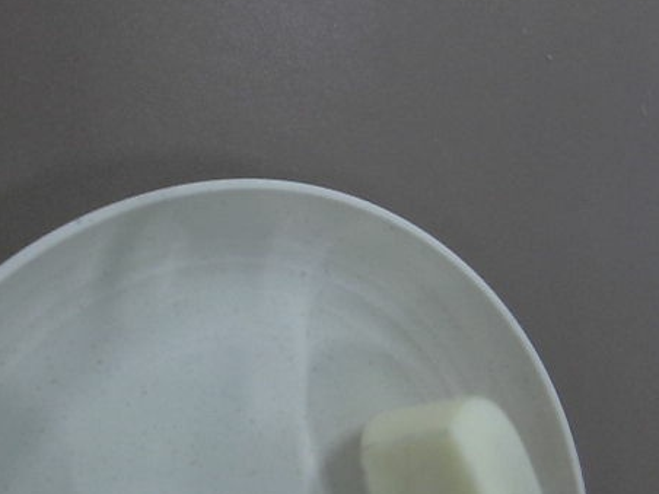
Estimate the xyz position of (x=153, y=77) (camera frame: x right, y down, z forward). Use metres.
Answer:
(-0.052, -0.050, 0.197)

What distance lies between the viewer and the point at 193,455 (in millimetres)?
181

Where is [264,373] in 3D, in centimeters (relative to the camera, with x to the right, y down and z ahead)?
(-1.9, 3.7, 19.4)

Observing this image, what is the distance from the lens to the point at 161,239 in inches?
6.92

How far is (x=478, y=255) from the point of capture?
9.53 inches

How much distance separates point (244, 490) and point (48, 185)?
9.9 cm

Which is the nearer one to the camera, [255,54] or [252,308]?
[252,308]

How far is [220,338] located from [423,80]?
0.393ft

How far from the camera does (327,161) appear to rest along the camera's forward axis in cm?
22.0

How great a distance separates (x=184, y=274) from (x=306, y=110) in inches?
2.80

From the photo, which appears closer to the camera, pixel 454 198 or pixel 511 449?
pixel 511 449

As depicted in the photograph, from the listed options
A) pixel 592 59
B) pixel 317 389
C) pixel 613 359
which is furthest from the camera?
pixel 592 59

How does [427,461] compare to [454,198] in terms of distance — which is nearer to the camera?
[427,461]

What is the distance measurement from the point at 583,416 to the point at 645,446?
0.032 meters

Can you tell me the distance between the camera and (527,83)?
268mm

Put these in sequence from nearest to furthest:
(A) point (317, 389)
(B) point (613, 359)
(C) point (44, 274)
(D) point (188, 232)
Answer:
1. (C) point (44, 274)
2. (D) point (188, 232)
3. (A) point (317, 389)
4. (B) point (613, 359)

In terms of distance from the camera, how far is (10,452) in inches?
6.30

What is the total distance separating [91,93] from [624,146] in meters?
0.212

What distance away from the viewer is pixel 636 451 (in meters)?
0.260

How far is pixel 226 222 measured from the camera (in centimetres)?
18.4

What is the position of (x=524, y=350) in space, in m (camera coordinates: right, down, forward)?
(0.063, 0.034, 0.225)

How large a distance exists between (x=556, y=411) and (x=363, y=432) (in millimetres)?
68

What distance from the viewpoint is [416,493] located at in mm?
190
